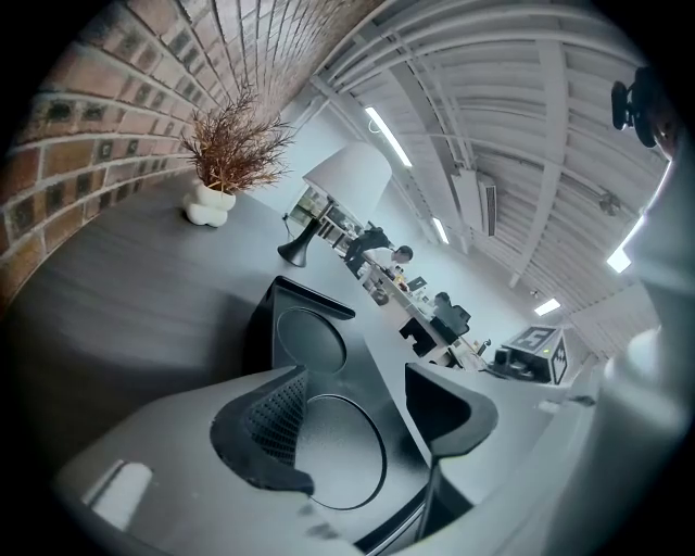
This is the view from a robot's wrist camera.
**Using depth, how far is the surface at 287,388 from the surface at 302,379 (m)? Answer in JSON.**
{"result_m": 0.018}

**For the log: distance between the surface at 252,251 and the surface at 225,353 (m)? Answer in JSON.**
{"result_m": 0.261}

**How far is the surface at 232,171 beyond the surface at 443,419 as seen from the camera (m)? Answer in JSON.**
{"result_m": 0.167}

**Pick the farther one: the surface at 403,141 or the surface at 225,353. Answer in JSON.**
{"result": "surface at 403,141"}

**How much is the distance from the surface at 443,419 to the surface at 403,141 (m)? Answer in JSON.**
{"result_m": 3.502}

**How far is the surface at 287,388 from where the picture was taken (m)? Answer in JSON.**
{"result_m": 0.080}

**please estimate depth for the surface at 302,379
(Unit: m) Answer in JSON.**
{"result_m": 0.098}

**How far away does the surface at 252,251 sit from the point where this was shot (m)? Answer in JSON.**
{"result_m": 0.343}

